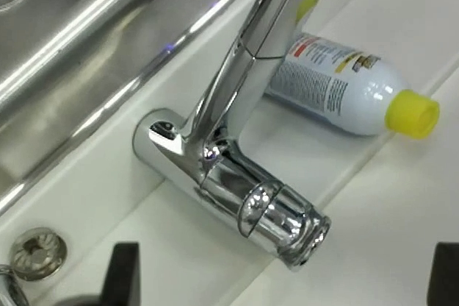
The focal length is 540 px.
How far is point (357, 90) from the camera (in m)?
0.442
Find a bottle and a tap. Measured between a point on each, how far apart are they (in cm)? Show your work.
Bottle: at (333, 80), depth ≈ 45.5 cm
Tap: at (186, 146), depth ≈ 45.9 cm
Gap across the image ≈ 13.6 cm
Depth gap = 45.9 - 45.5 = 0.4 cm
Total distance = sqrt(gap across the image^2 + depth gap^2) = sqrt(13.6^2 + 0.4^2) = 13.6 cm
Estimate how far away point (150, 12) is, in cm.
55.9
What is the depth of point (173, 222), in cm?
53.2
